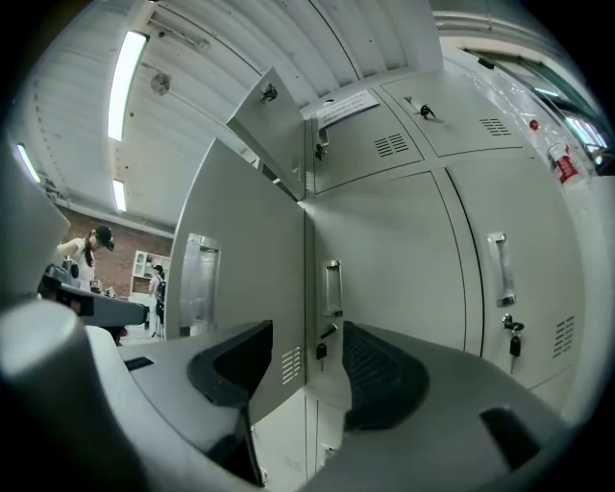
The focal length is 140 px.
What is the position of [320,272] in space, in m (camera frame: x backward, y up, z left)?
(-0.294, -0.044, -0.027)

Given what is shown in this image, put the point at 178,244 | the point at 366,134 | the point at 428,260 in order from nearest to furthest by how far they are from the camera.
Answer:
the point at 178,244, the point at 428,260, the point at 366,134

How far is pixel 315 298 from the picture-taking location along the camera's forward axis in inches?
11.43

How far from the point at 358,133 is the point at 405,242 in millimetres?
324

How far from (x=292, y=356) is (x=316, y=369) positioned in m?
0.060

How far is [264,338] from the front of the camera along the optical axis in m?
0.085

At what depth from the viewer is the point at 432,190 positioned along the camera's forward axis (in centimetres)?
20.2

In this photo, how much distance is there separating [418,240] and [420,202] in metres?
0.072

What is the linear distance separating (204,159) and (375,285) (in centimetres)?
31.2

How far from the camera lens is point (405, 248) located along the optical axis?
0.703ft

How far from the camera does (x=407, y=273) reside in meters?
0.205

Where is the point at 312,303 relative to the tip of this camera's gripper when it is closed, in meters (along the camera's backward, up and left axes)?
(-0.185, -0.055, -0.018)

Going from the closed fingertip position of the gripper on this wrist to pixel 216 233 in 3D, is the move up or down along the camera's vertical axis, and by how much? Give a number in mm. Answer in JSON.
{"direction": "up", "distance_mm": 75}

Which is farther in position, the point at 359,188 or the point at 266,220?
the point at 359,188

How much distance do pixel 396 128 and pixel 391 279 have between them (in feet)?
1.174

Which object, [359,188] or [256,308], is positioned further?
[359,188]

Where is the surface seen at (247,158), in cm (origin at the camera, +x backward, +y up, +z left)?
(-156.5, 116.2, 74.7)

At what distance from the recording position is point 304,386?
250mm

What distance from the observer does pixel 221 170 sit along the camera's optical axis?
6.51 inches

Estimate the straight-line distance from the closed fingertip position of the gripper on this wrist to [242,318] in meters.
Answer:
0.106

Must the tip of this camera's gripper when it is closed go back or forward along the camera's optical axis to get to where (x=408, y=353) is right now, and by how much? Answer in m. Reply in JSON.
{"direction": "back", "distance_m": 0.058}

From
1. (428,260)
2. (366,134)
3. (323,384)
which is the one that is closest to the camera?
(428,260)

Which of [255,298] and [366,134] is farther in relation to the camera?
[366,134]

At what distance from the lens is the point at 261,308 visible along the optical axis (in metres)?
0.203

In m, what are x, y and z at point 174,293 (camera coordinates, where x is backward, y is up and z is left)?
(-0.106, -0.040, 0.125)

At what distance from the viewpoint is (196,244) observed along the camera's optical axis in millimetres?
134

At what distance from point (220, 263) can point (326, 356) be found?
0.819 ft
